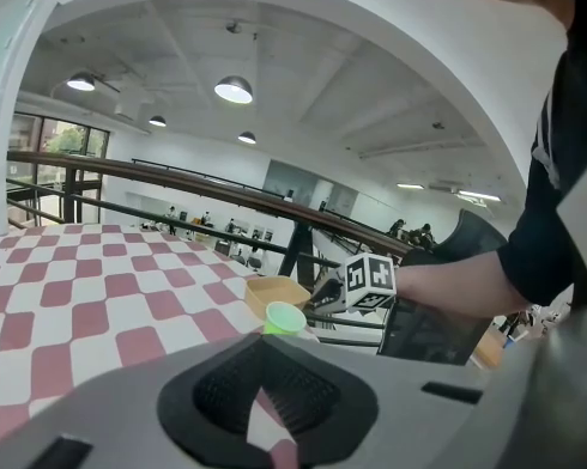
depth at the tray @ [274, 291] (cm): 48.8
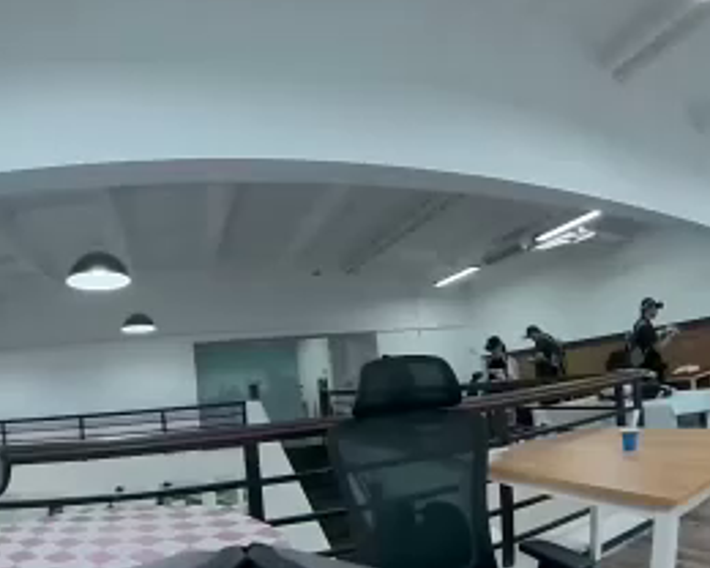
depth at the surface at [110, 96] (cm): 126.4
